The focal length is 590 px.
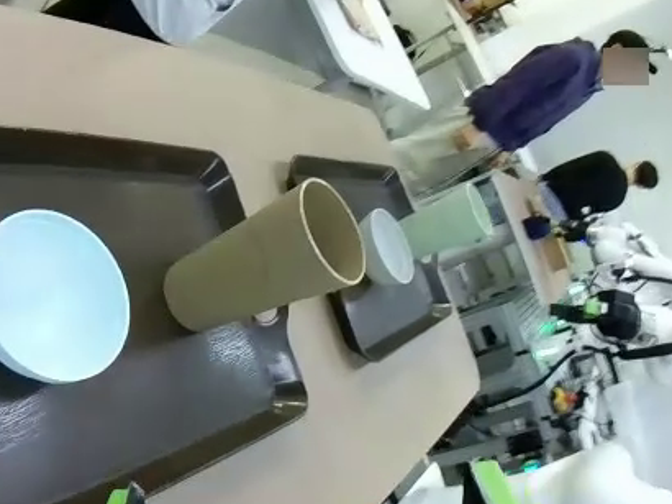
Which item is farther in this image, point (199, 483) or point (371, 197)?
point (371, 197)

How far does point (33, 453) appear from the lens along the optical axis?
0.351 metres

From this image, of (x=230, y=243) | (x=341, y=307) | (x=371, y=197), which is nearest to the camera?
(x=230, y=243)

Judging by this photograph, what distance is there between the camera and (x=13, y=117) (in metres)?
0.440

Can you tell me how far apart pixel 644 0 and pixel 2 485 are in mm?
4208

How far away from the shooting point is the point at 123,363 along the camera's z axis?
456 millimetres

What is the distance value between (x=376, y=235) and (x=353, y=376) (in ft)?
0.729

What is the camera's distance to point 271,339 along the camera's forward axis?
638 millimetres

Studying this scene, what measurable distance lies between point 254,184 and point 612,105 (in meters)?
3.596

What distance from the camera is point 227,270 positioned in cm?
47.0

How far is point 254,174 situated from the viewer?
0.784 metres

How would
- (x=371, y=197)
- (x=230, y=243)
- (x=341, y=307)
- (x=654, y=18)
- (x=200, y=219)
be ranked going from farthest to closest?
(x=654, y=18)
(x=371, y=197)
(x=341, y=307)
(x=200, y=219)
(x=230, y=243)

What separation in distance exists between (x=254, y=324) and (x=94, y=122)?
0.271 metres

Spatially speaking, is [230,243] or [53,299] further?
[230,243]

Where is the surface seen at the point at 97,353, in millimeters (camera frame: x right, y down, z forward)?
(-159, 68, 371)

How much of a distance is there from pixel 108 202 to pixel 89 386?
0.562 ft

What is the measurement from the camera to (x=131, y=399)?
0.451 metres

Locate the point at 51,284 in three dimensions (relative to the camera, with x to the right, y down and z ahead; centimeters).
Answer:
(-19.1, 2.1, 36.9)

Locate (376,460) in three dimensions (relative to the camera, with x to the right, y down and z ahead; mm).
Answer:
(62, 299, 823)

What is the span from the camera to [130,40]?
2.062 feet

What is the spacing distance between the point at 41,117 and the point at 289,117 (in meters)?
0.532

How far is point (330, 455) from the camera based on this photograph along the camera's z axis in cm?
71.4

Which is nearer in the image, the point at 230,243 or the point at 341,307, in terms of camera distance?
the point at 230,243
